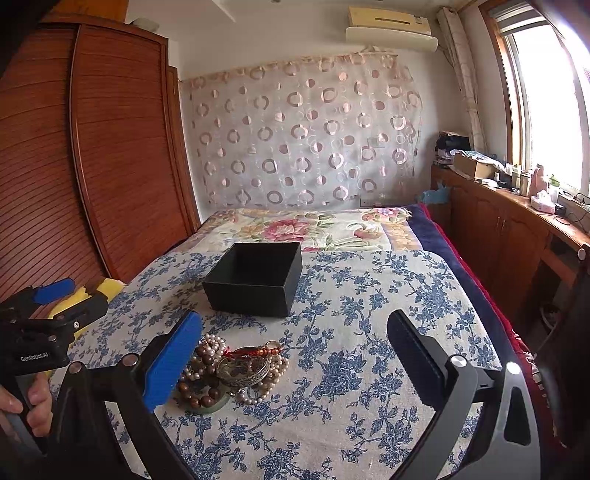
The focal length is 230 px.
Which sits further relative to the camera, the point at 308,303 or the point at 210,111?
the point at 210,111

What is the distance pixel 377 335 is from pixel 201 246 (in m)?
1.06

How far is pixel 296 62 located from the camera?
1.59 meters

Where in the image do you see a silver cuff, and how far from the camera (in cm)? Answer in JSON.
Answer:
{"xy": [245, 373], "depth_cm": 21.7}

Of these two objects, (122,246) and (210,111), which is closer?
(122,246)

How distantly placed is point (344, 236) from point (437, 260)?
0.81 metres

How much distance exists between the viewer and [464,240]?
1.39 m

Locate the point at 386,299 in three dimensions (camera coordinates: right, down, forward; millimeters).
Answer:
(144, 77, 325)

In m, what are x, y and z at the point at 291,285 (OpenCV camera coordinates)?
(-0.003, 0.053, 0.331)

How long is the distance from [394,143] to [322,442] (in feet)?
7.32

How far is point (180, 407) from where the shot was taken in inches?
7.45

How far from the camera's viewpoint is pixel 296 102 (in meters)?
1.79

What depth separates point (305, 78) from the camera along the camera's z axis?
1.67m

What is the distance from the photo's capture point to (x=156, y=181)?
1.10 meters

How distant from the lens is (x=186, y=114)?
191.4 cm

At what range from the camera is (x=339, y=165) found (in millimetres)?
2033

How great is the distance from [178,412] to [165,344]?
0.20 metres

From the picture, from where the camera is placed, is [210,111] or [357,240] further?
[210,111]
